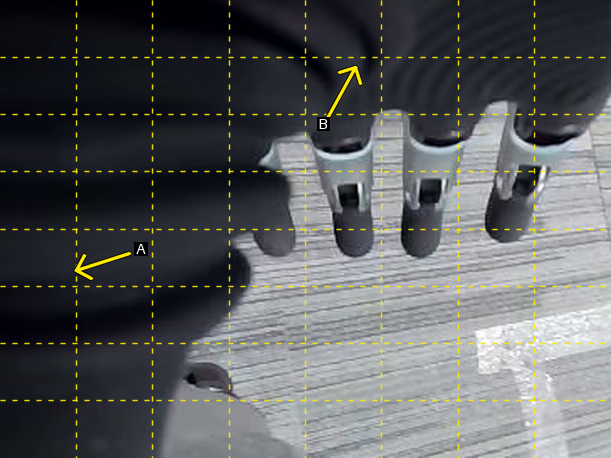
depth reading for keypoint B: 7.6 cm
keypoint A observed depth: 6.4 cm
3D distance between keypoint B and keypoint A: 4.5 cm
